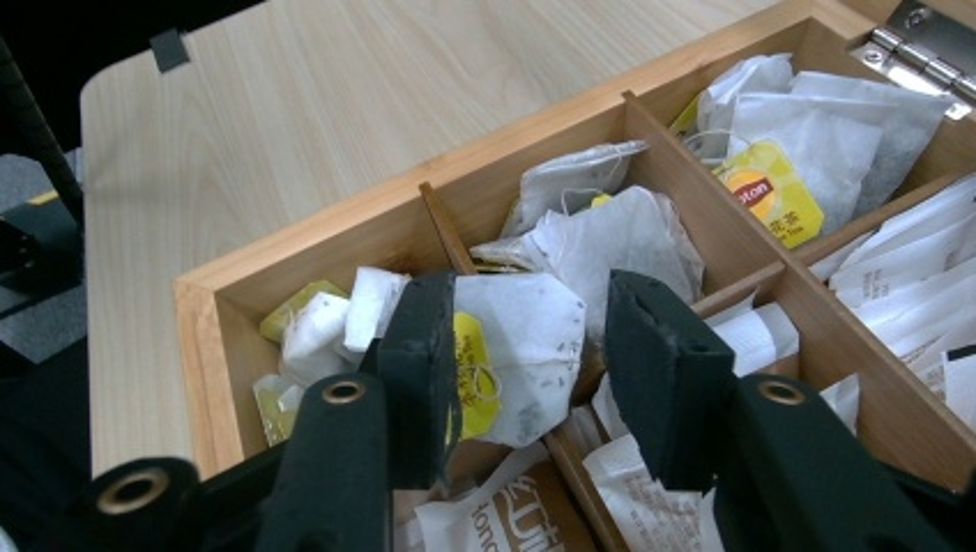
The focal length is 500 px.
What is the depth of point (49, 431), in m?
0.260
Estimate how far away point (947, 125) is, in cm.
13.7
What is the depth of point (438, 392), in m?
0.074
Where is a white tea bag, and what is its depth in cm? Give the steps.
Pixel: (525, 307)
Edges: (521, 274), (521, 445)
Size in the image = 445 - 274 = 171 px
Real size ≈ 3.8 cm
Distance from the camera = focal length · real size / size in the image = 500 · 3.8 / 171 = 11.1 cm
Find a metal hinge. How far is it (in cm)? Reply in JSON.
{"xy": [919, 49], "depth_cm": 14.6}
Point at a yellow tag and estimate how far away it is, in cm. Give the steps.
Pixel: (479, 392)
Edges: (474, 317), (481, 434)
Size in the image = √((481 - 474)² + (434 - 317)²) = 117 px
Real size ≈ 2.5 cm
Distance from the camera = focal length · real size / size in the image = 500 · 2.5 / 117 = 10.7 cm
